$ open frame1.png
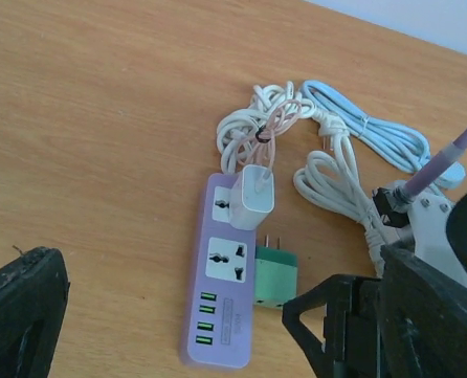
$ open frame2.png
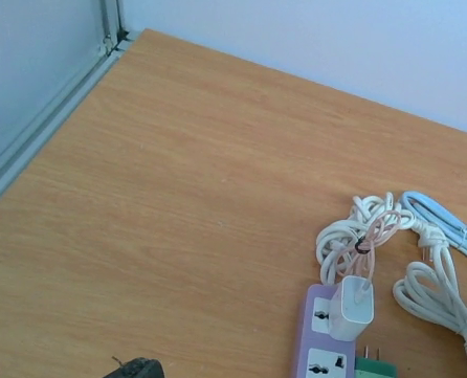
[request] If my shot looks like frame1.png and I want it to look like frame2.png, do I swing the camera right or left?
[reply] left
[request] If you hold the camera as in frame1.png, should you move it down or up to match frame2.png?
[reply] up
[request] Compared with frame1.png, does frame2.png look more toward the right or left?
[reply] left
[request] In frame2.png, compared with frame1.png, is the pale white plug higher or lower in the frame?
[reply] lower
